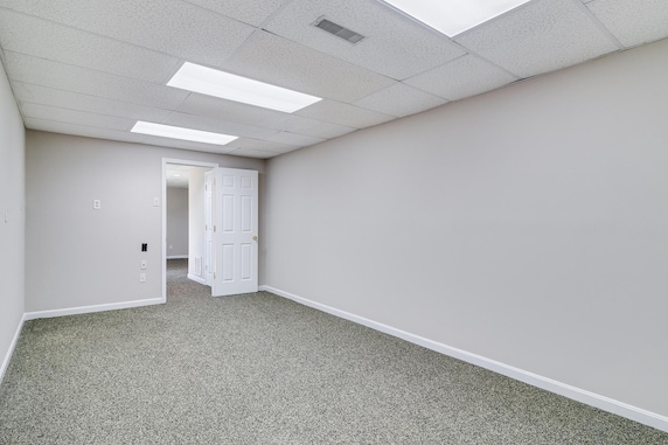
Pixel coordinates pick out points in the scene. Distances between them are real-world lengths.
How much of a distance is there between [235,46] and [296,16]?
54cm

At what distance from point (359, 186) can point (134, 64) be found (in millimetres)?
2680

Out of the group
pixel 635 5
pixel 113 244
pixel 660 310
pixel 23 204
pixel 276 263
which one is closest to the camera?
pixel 635 5

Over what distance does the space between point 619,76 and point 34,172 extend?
235 inches

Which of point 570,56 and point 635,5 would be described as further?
point 570,56

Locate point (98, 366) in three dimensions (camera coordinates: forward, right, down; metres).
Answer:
(2.95, -2.02, 1.23)

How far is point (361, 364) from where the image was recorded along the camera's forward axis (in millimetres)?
3105

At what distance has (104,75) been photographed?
2709 millimetres

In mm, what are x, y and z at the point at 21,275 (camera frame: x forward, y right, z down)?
(3912, -3562, 600)

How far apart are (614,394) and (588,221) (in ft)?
3.85

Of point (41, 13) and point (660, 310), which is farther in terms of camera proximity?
point (660, 310)

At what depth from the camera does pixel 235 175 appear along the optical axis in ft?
19.2

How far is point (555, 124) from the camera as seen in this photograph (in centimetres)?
271

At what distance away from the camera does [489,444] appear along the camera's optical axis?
2.04 metres

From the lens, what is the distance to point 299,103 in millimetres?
3523

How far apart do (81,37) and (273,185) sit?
3.95 m

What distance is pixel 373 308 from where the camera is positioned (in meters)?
4.20

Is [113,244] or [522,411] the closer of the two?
[522,411]

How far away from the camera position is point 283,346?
139 inches

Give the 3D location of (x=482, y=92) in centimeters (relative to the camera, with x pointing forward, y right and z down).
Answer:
(313, 130, -113)

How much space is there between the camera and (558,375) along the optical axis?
267cm

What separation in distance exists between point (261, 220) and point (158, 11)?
4.52m

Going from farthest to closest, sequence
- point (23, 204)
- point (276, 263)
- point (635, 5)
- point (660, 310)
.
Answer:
point (276, 263) → point (23, 204) → point (660, 310) → point (635, 5)
